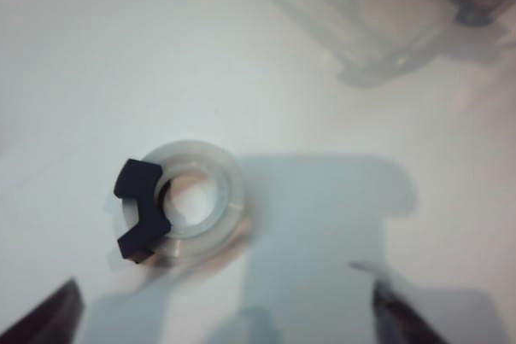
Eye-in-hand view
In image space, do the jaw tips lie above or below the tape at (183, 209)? The jaw tips appear below the tape at (183, 209) in the picture.
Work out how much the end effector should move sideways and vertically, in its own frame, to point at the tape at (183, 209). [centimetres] Shift 2.6 cm to the left and 2.9 cm down.
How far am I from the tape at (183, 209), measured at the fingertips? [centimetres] 7.8 cm from the fingertips.
